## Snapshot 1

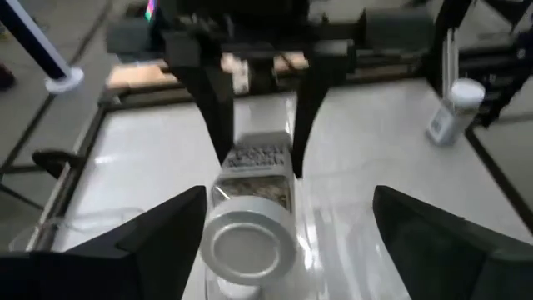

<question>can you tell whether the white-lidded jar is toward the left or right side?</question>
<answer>right</answer>
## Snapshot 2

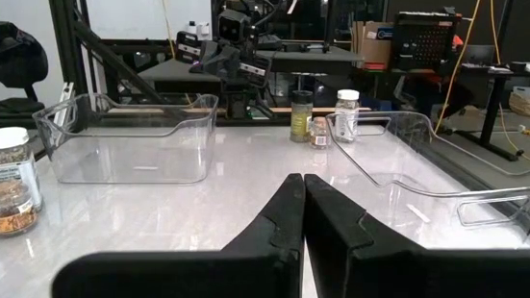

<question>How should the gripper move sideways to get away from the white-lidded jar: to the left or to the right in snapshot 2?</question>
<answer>right</answer>
